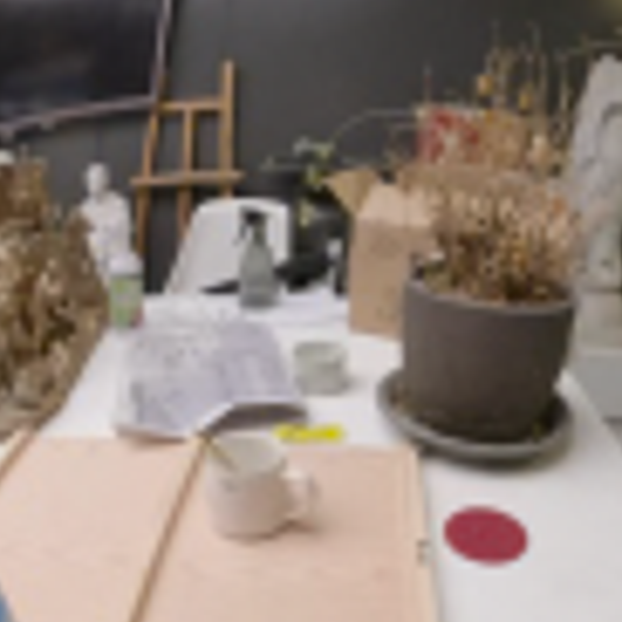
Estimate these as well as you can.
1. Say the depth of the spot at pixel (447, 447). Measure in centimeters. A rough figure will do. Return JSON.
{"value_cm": 68}
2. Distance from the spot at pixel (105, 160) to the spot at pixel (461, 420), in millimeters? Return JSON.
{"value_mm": 2543}
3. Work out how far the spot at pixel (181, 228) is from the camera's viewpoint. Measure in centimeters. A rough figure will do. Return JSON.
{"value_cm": 285}
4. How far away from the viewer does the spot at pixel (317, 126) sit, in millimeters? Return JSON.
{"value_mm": 2673}
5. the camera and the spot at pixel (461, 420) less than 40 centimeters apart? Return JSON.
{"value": false}
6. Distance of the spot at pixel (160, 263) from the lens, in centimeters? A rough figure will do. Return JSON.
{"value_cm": 292}
